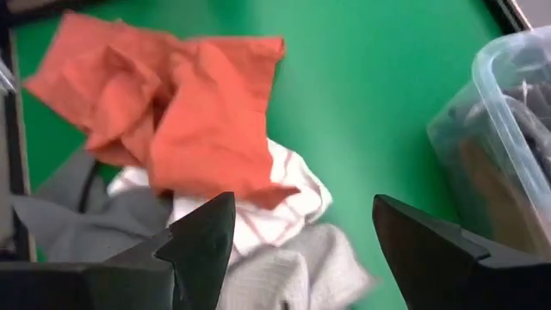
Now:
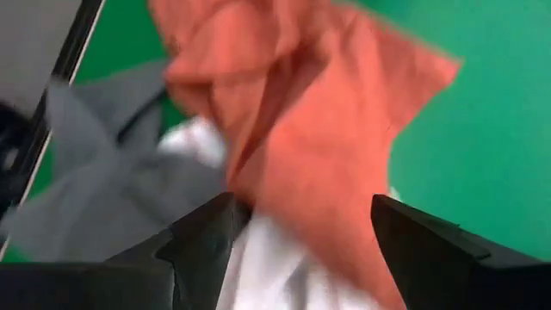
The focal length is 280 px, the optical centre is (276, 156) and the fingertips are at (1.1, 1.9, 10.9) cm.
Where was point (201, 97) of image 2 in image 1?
[119, 151]
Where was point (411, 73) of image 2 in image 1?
[252, 58]
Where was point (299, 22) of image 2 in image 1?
[158, 70]
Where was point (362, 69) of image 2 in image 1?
[213, 73]
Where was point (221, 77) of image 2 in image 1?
[124, 132]
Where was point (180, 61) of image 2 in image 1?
[93, 135]
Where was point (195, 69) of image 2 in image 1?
[105, 135]
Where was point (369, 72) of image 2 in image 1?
[221, 72]
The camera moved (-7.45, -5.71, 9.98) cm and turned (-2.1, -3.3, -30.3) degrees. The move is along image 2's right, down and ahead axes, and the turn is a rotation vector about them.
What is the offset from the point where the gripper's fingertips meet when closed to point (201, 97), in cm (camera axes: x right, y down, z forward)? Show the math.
Same point in image 1: (119, 151)
Lens distortion: small
Corrected for the turn = (119, 151) rotated by (2.1, 3.3, 30.3) degrees = (164, 69)
Parallax in x = 164 - 201 = -37 px
Pixels from centre = 164 - 276 = -112 px
Depth = (focal length * move right - pixels from centre * move ahead) / parallax = (280 * (-7.45) - (-112) * 9.98) / (-37) = (-2086 - (-1117.76)) / (-37) = -968.24 / (-37) = 26.2 cm
Right of the camera = (x - centre x) * depth / focal length = (201 - 276) * 26.2 / 280 = -7.0 cm
Down from the camera = (y - centre y) * depth / focal length = (97 - 156) * 26.2 / 280 = -5.5 cm
Offset = (right, down, depth) - fingertips = (-7.0, -5.5, 26.2) - (1.1, 1.9, 10.9) = (-8.1, -7.4, 15.3) cm
If I closed now, would that point be between the fingertips? no
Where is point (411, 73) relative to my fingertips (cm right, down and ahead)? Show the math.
Same point in image 1: (252, 58)
Lens distortion: small
Corrected for the turn = (252, 58) rotated by (2.1, 3.3, 30.3) degrees = (323, 52)
Parallax in x = 323 - 411 = -88 px
Pixels from centre = 323 - 276 = 47 px
Depth = (focal length * move right - pixels from centre * move ahead) / parallax = (280 * (-7.45) - 47 * 9.98) / (-88) = (-2086 - 469.06) / (-88) = -2555.06 / (-88) = 29.0 cm
Right of the camera = (x - centre x) * depth / focal length = (411 - 276) * 29.0 / 280 = 14.0 cm
Down from the camera = (y - centre y) * depth / focal length = (73 - 156) * 29.0 / 280 = -8.6 cm
Offset = (right, down, depth) - fingertips = (14.0, -8.6, 29.0) - (1.1, 1.9, 10.9) = (12.9, -10.5, 18.1) cm
If I closed now, would that point be between the fingertips? no
